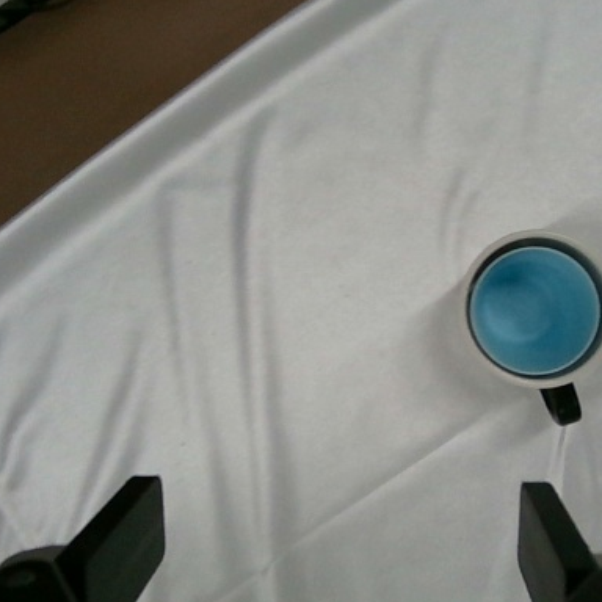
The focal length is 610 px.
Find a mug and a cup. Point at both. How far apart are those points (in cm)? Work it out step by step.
Mug: pixel (491, 259), depth ≈ 36.9 cm
Cup: pixel (535, 309), depth ≈ 37.4 cm
Difference in the image plane ≈ 4.1 cm
Depth difference = 37.4 - 36.9 = 0.5 cm
Straight-line distance = sqrt(difference in the image plane^2 + depth difference^2) = sqrt(4.1^2 + 0.5^2) = 4.1 cm
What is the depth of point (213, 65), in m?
0.48
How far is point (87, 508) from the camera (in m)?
0.48
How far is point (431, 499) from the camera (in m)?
0.45
